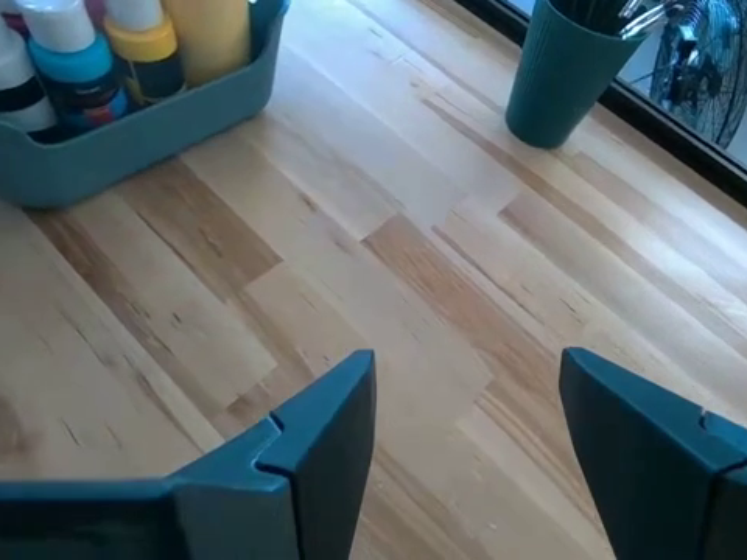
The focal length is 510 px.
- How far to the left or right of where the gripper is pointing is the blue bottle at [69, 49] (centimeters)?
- 18.7 centimeters left
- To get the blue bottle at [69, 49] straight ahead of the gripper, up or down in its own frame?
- up
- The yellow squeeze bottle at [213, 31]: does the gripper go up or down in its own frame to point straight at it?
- up
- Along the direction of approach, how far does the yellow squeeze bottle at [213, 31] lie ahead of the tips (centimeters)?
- 22.6 centimeters
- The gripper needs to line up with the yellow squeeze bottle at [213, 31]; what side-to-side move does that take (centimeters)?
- 13.6 centimeters left
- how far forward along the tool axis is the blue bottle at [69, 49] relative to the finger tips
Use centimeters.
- 17.1 centimeters
